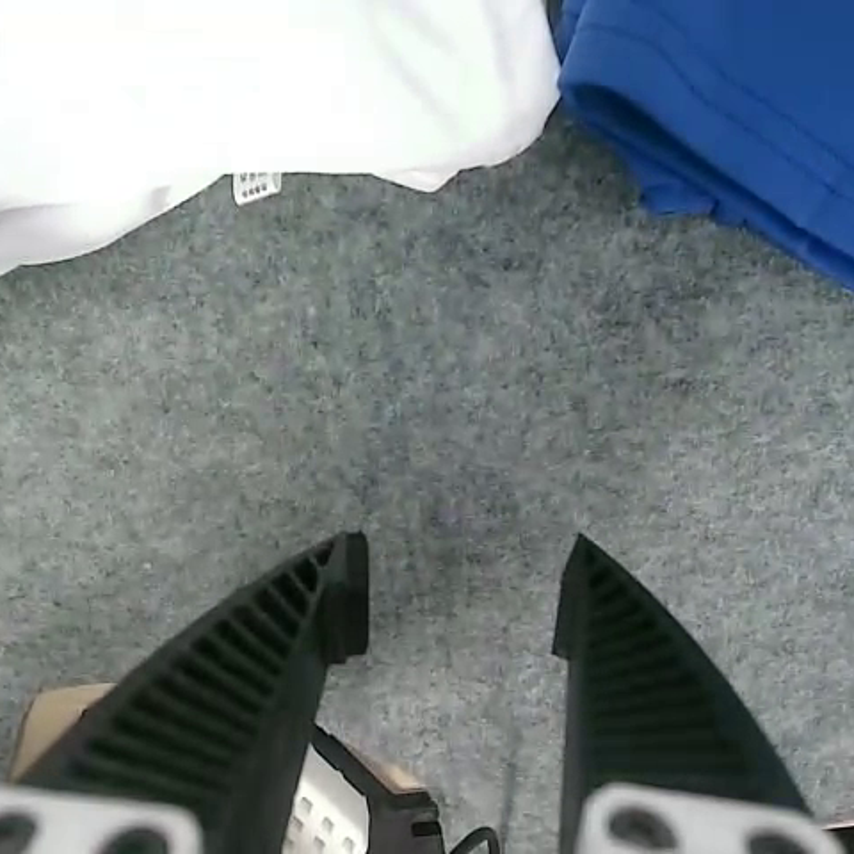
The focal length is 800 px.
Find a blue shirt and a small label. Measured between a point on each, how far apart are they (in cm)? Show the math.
Blue shirt: at (794, 141), depth ≈ 18.4 cm
Small label: at (257, 187), depth ≈ 20.8 cm
Gap in the image plane ≈ 12.8 cm
Depth gap = 20.8 - 18.4 = 2.4 cm
Total distance = sqrt(gap in the image plane^2 + depth gap^2) = sqrt(12.8^2 + 2.4^2) = 13.0 cm
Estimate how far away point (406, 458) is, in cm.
23.4
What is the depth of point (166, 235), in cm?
21.2
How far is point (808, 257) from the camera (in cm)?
20.0
